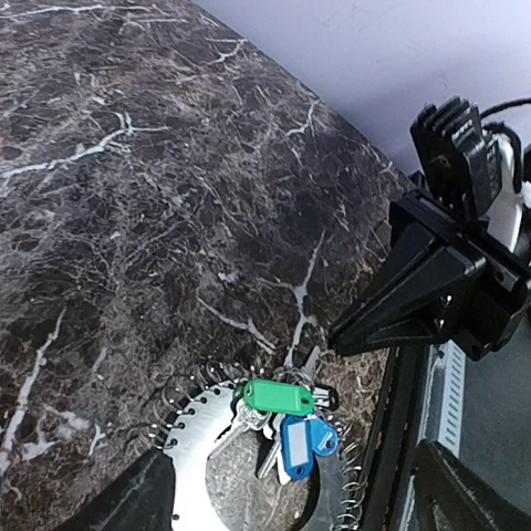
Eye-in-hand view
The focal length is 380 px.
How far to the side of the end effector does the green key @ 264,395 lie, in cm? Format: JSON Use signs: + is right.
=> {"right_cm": -1.7}
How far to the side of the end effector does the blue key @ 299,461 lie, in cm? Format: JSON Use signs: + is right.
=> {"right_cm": 0.6}
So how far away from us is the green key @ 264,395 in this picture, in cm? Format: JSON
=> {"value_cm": 23.4}
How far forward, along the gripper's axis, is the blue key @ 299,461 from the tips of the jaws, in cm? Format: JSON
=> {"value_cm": 9.7}
